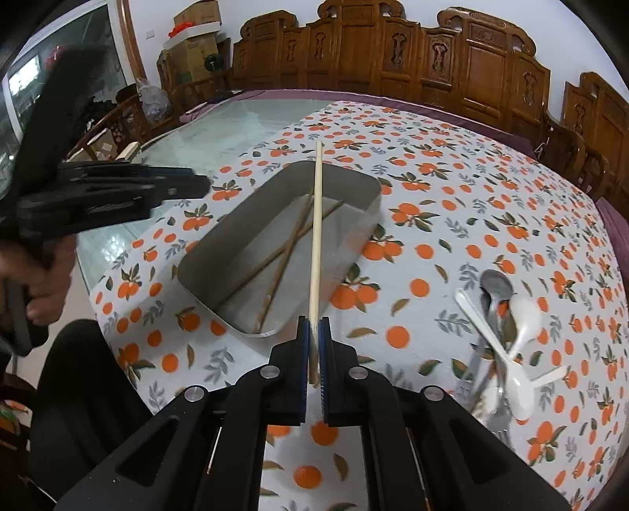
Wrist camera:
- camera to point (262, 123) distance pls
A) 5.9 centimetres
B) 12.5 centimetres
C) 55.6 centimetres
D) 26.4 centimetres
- C)
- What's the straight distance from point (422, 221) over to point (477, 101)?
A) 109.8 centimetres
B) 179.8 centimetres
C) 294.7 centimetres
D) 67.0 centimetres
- A)
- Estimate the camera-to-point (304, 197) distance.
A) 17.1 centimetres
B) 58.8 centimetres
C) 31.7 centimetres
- C)
